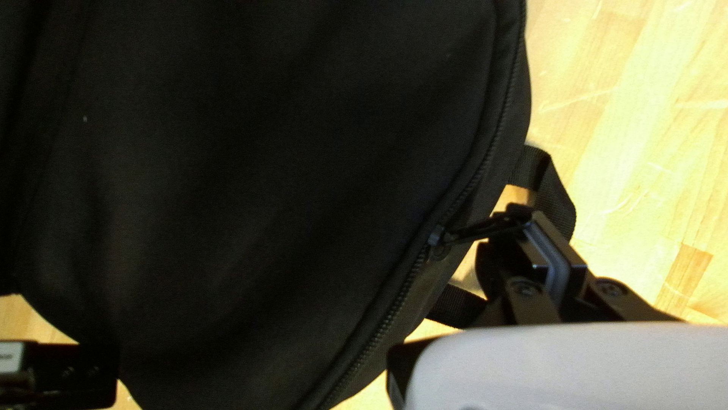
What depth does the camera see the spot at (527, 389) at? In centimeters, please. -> 6.9 centimeters
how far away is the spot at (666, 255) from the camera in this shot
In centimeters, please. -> 23.3 centimeters
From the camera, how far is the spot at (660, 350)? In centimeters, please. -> 7.5 centimeters
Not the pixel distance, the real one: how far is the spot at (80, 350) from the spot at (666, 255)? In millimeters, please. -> 320 millimeters
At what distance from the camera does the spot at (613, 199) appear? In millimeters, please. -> 239 millimeters
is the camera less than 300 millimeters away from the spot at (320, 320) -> yes
